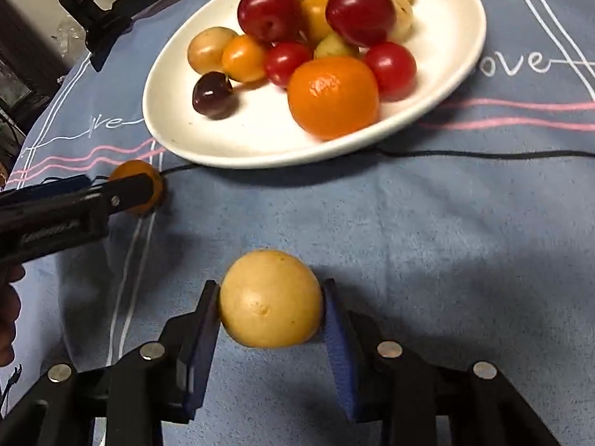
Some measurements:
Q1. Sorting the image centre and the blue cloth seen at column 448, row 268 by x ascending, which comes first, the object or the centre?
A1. the centre

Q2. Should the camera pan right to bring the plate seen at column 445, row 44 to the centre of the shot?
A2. yes

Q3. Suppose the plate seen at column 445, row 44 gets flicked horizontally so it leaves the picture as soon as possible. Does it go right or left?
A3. right

